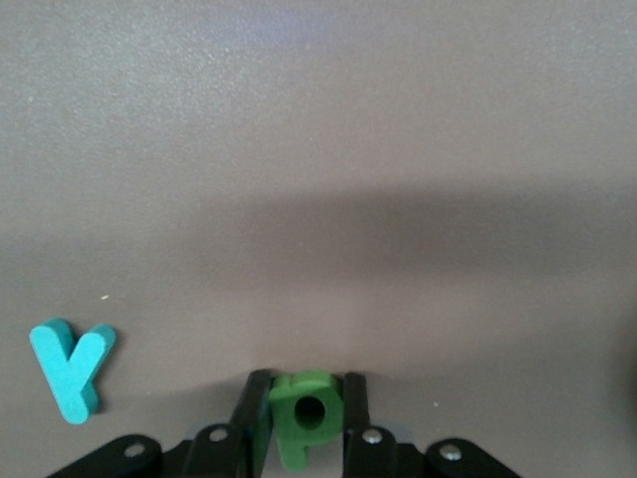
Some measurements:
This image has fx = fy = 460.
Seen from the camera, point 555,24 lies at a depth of 5.4 in.
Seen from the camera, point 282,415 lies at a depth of 6.0 in.
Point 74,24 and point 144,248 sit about 2.7 in from each other.
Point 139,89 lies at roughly 5.6 in from the camera.
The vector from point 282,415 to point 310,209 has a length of 2.7 in.
